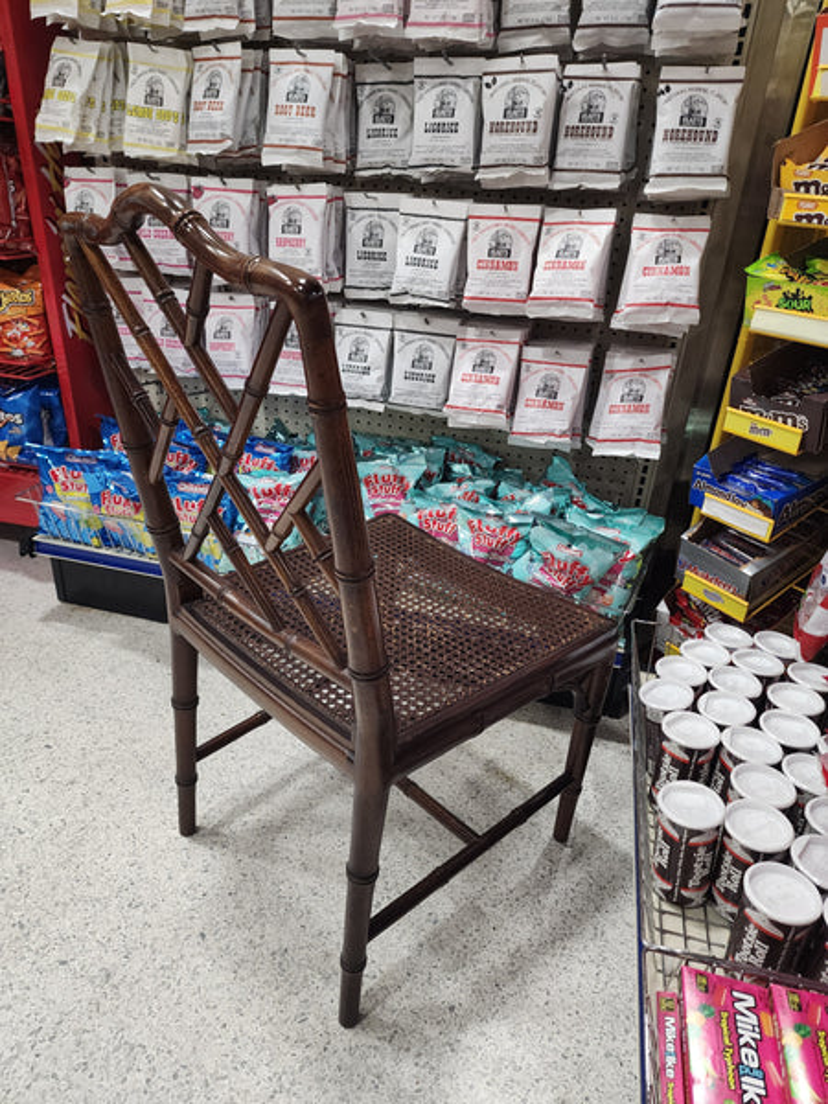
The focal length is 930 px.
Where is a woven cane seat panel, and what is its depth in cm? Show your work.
Location: (424, 626)
Edges: (203, 622), (611, 626)
Span in pixels = √((611 - 203)² + (626 - 622)²) = 408 px
Real span ≈ 56.7 cm
Depth = focal length · real span / span in pixels = 930 · 56.7 / 408 = 129.2 cm
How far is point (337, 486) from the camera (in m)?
0.849
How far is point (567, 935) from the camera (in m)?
1.397
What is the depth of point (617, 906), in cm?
145.0
